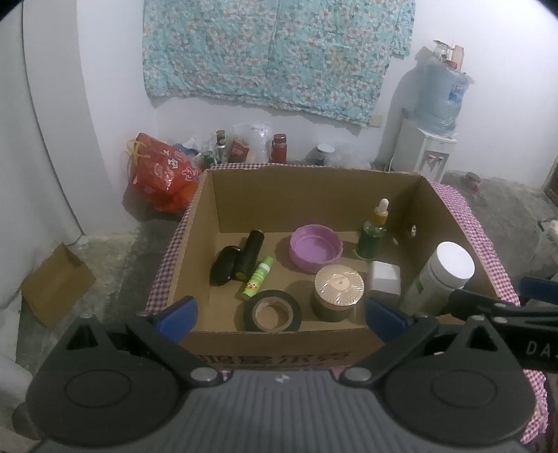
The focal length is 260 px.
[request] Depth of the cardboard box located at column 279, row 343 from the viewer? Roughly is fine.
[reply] 19cm
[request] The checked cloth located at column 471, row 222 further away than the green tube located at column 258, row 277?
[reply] yes
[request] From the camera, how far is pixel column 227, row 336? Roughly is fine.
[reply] 18cm
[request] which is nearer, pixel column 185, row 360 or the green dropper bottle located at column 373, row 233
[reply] pixel column 185, row 360
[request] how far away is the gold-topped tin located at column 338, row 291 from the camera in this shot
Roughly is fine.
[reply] 27cm
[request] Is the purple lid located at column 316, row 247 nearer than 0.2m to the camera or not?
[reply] no
